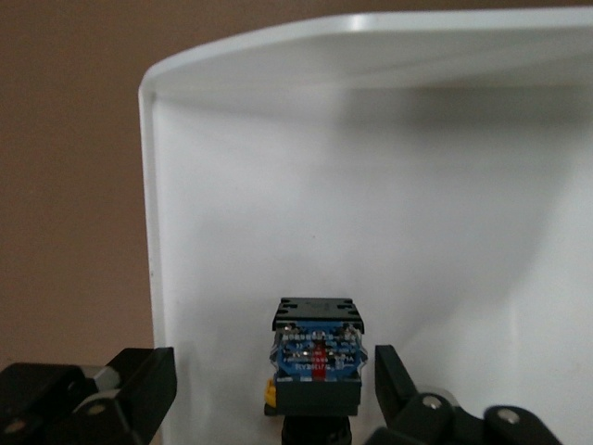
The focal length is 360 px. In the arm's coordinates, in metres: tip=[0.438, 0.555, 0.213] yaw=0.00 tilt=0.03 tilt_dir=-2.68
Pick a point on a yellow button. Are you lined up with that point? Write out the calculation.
Yellow button: pixel (271, 393)
Spot straight below the gripper: (274, 354)
Error right in the image ≈ -0.001 m
Error up in the image ≈ -0.012 m
Image right, in the arm's axes = (cos(yaw), sin(yaw)) = (cos(0.00), sin(0.00)) = (1.000, 0.000)
Image up, in the arm's axes = (-sin(yaw), cos(yaw)) = (0.000, 1.000)
Move = error right * image right + error up * image up = -0.001 * (1.000, 0.000) + (-0.012) * (0.000, 1.000) = (-0.001, -0.012) m
Goal = tip + move = (0.438, 0.555) + (-0.001, -0.012) = (0.437, 0.543) m
Distance to move = sqrt((-0.001)^2 + (-0.012)^2) = 0.012 m
Lined up (within 0.02 m)? 0.012 < 0.02, so yes
